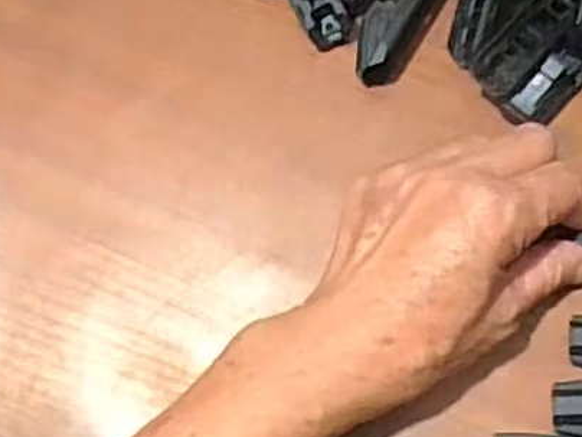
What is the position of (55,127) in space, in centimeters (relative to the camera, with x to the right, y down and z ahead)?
(-10.7, -4.1, 39.9)

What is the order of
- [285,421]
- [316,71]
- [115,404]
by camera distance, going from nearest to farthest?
[285,421] < [115,404] < [316,71]

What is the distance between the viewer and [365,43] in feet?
1.24

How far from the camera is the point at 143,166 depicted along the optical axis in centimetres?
39.0

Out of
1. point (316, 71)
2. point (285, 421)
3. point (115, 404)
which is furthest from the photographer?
point (316, 71)

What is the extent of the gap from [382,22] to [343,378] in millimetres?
162

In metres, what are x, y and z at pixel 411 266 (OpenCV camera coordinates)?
(0.043, 0.017, 0.307)

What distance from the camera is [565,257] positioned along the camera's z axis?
13.21 inches

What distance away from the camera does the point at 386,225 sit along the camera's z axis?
321 mm

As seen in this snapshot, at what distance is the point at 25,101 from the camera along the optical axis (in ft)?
1.32

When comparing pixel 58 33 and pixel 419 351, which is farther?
pixel 58 33

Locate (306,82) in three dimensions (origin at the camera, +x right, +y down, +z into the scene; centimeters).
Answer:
(0.7, -6.2, 39.3)

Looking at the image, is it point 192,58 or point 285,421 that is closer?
point 285,421

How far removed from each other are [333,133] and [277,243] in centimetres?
5.6

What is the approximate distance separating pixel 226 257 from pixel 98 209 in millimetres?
61

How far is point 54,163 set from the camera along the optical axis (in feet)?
1.30

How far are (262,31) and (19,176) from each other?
128 mm

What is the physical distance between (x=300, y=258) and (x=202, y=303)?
0.04m

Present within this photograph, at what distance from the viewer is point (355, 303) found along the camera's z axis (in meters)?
0.31

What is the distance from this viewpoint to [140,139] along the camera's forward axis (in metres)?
0.39

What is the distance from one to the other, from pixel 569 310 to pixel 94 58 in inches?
9.47

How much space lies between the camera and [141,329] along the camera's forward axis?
367 mm

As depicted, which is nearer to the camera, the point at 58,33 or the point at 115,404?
the point at 115,404
